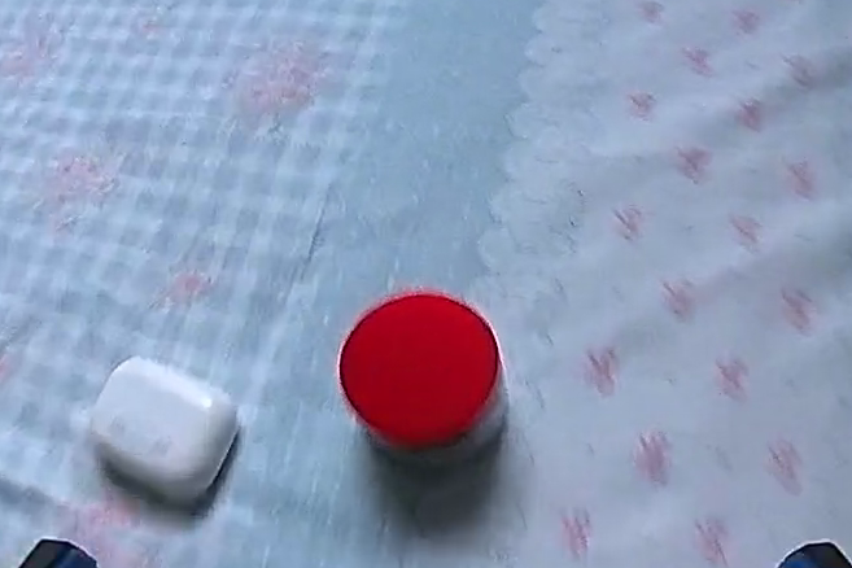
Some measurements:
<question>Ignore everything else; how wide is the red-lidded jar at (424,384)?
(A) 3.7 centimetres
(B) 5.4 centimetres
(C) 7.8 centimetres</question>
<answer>B</answer>
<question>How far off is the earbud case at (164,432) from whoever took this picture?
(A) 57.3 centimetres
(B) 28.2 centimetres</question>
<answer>B</answer>
